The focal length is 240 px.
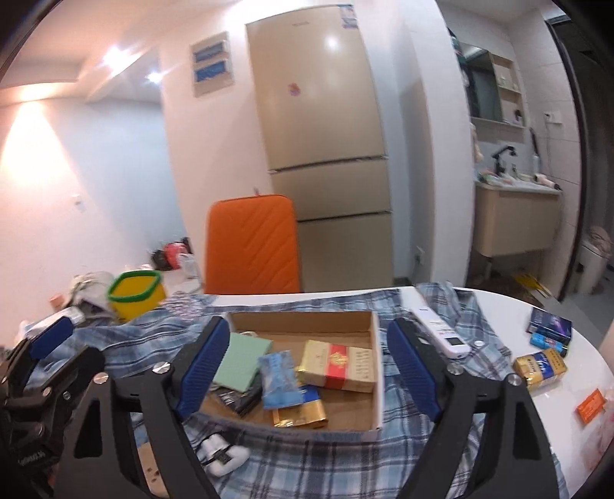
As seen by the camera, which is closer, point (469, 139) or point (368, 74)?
point (368, 74)

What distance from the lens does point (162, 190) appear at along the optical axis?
2.83 m

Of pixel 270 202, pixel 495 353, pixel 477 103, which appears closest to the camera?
pixel 495 353

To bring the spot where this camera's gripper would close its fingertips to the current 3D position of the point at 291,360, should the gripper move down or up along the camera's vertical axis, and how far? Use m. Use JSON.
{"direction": "down", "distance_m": 0.084}

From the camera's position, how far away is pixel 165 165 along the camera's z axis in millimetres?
2831

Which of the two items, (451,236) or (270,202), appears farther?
(451,236)

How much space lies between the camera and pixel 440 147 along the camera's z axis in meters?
0.91

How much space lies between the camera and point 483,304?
0.33 m

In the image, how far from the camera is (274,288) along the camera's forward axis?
650mm

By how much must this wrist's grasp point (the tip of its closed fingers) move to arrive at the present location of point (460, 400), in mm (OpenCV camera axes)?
(47, 8, -78)

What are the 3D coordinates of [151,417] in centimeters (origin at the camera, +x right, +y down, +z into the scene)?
(-4.5, 4.7, 4.5)

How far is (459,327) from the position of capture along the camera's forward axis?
29.0cm

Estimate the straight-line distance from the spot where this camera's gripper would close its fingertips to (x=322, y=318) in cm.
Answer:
22.2

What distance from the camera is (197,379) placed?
73mm

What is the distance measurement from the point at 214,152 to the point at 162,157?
2.05m

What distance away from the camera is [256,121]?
1359mm

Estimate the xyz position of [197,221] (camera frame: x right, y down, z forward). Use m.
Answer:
(-0.860, -0.280, 1.714)

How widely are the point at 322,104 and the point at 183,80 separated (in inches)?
50.66

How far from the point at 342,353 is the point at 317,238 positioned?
0.85 metres

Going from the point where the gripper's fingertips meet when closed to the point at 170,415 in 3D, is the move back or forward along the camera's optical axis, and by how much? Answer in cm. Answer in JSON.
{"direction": "back", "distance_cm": 8.1}

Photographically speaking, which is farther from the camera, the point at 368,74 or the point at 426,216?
the point at 426,216

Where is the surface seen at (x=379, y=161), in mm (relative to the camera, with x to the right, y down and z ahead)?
(315, -406, 919)

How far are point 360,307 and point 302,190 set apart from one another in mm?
725

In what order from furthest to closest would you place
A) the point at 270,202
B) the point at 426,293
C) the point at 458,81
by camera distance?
the point at 458,81, the point at 270,202, the point at 426,293

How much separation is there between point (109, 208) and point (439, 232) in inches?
122.60

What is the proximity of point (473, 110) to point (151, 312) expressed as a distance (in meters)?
1.95

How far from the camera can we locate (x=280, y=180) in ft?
3.29
